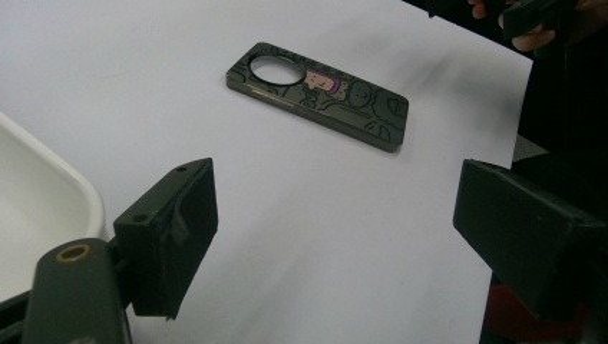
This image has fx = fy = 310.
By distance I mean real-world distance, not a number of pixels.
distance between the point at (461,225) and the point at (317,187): 0.133 metres.
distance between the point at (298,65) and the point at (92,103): 0.179 metres.
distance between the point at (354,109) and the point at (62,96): 0.230 metres.
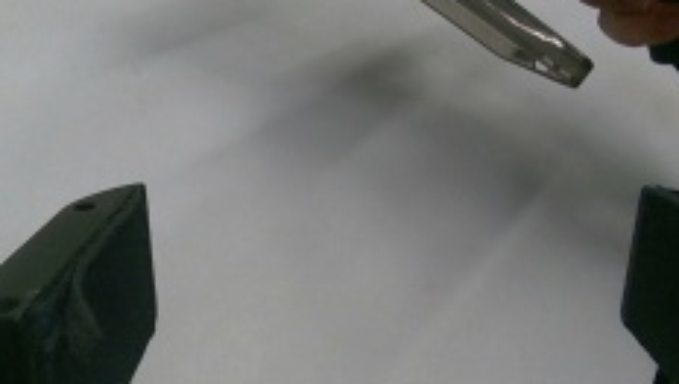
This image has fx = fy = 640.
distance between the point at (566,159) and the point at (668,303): 0.279 metres.
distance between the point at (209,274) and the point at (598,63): 0.345 metres.
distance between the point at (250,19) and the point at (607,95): 0.250 metres.
